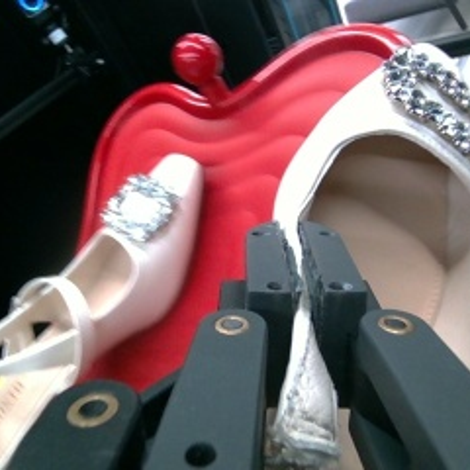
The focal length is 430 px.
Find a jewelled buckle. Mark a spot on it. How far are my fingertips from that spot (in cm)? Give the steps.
Where the fingertips would meet: pixel (287, 259), depth: about 11.2 cm
Jewelled buckle: pixel (138, 212), depth: about 26.4 cm
Forward = object depth - fingertip depth = 26.4 - 11.2 = 15.2 cm
Right of the fingertips: about -8.0 cm
Down from the fingertips: about -2.0 cm
Distance = sqrt(forward^2 + right^2 + down^2) = sqrt(15.2^2 + (-8.0)^2 + (-2.0)^2) = 17.3 cm
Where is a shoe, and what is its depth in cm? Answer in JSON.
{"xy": [132, 261], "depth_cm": 25.2}
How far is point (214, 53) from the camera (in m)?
0.287
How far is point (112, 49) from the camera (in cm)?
122.3
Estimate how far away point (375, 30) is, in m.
0.256
